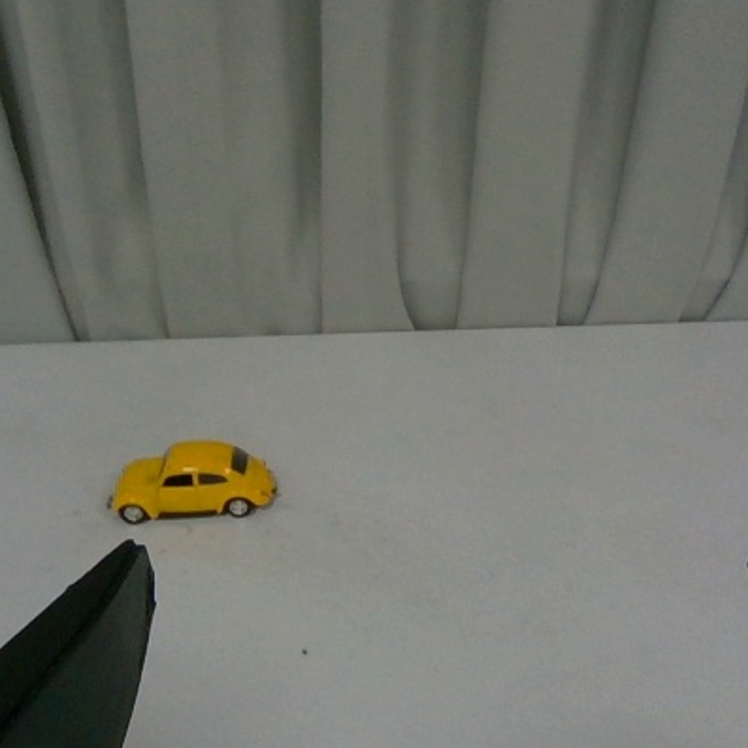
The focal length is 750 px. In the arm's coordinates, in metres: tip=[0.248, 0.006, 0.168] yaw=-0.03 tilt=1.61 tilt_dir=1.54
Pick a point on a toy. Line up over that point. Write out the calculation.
Toy: pixel (202, 477)
Spot straight below the gripper: below the picture
Gap right in the picture ≈ -0.110 m
Gap up in the picture ≈ 0.300 m
Picture right, in the arm's axes = (cos(yaw), sin(yaw)) = (cos(-0.03), sin(-0.03)) = (1.000, -0.030)
Picture up, in the arm's axes = (-sin(yaw), cos(yaw)) = (0.030, 1.000)
Move = gap right × picture right + gap up × picture up = -0.110 × (1.000, -0.030) + 0.300 × (0.030, 1.000) = (-0.101, 0.303) m
New position = tip + move = (0.248, 0.006) + (-0.101, 0.303) = (0.147, 0.309) m
Length of the move = √((-0.101)² + 0.303²) = 0.319 m
Lined up to begin with (within 0.02 m)? 0.319 ≥ 0.02, so no
